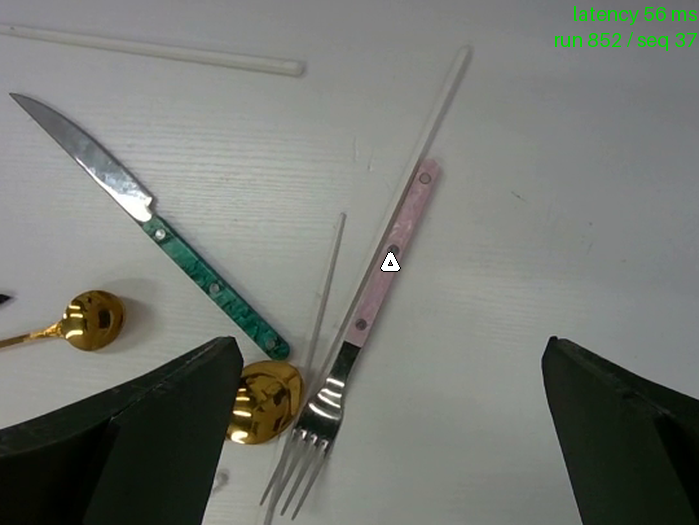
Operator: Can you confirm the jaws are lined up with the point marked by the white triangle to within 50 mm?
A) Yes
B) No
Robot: B)
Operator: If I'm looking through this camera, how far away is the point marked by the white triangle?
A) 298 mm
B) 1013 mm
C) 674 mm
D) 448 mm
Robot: A)
